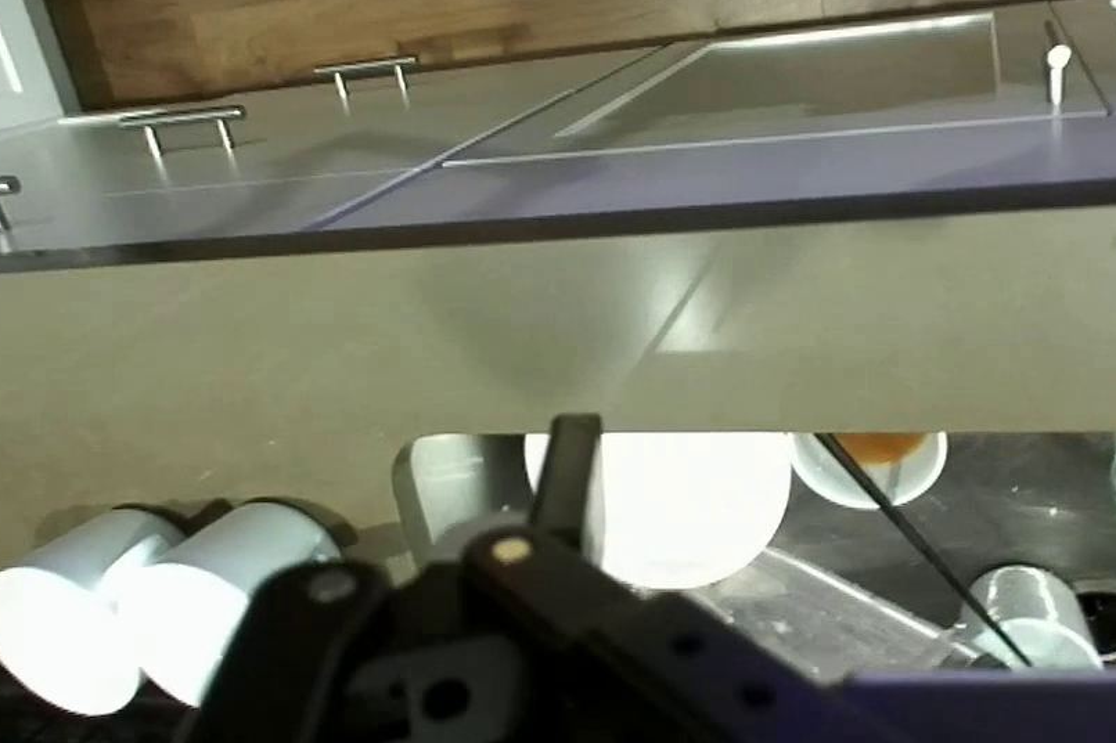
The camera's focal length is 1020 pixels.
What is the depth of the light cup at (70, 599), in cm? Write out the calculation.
True size ≈ 9.1 cm
Edges: (42, 698), (94, 518)
Size in the image = √((94 - 42)² + (698 - 518)²) = 187 px
Depth = focal length · true size / size in the image = 1020 · 9.1 / 187 = 49.6 cm
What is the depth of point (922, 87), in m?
0.706
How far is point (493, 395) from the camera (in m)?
0.472
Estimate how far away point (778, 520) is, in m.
0.588
